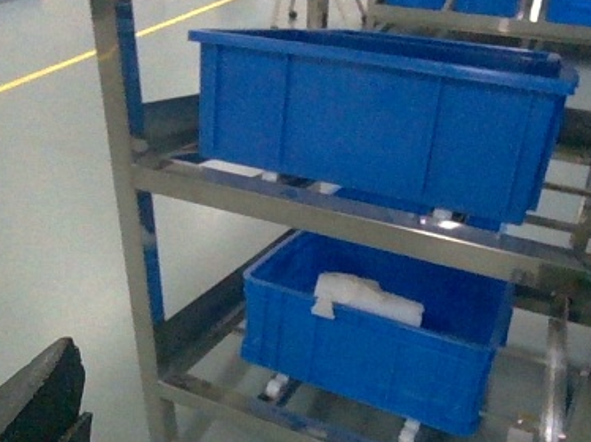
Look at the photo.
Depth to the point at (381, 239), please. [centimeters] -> Around 75.2 centimeters.
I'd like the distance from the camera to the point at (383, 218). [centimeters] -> Around 75.3 centimeters.
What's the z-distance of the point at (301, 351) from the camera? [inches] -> Around 41.8 inches.
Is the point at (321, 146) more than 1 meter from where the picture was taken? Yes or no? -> No.
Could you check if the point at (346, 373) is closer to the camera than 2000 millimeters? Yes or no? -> Yes.
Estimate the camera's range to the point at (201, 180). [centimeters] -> Around 83.0 centimeters.
